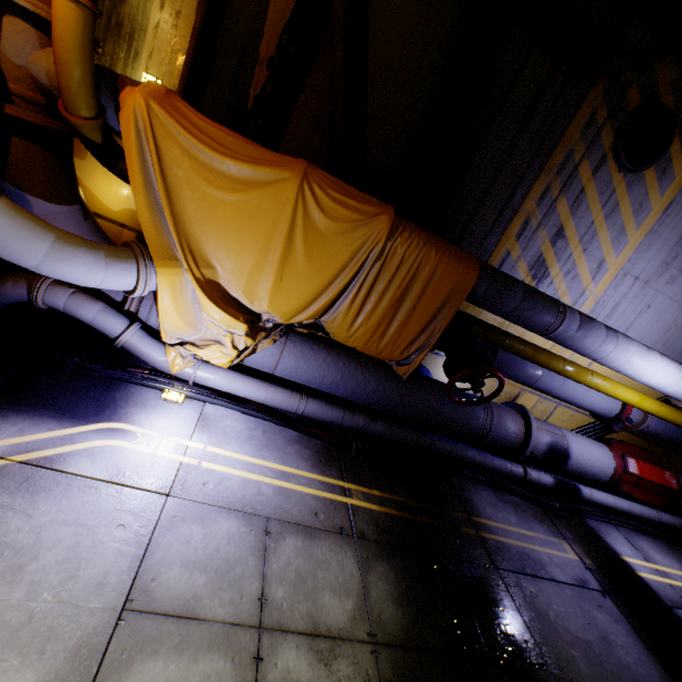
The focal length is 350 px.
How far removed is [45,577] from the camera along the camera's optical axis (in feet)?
5.92

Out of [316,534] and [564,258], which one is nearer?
[316,534]

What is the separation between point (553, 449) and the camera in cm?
523

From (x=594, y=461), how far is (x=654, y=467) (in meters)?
1.40

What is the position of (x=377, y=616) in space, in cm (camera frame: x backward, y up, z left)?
(-240, -188, -25)

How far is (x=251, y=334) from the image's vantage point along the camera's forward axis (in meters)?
3.72

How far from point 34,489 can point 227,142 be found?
304 centimetres

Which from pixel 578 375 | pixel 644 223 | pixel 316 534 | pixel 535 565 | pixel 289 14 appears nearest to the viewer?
pixel 316 534

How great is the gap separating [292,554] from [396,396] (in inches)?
93.5

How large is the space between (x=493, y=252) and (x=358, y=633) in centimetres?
484

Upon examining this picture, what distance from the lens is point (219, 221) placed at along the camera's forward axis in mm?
3326

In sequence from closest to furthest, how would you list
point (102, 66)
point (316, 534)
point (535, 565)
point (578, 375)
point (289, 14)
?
point (316, 534) < point (102, 66) < point (535, 565) < point (289, 14) < point (578, 375)

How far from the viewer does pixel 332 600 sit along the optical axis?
236 cm

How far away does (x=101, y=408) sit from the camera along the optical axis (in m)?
2.93

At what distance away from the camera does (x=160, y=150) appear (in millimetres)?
2987

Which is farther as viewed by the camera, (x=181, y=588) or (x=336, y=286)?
(x=336, y=286)

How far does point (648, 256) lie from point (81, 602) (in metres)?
7.66

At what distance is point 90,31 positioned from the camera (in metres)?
2.55

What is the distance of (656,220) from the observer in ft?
17.5

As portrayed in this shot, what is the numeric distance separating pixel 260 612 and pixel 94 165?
16.1 ft

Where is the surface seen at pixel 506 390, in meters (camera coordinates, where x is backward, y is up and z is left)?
(-6.27, -0.88, -2.93)

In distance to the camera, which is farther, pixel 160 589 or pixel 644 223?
pixel 644 223

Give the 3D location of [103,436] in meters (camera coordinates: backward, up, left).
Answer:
(-2.71, -0.73, 1.83)
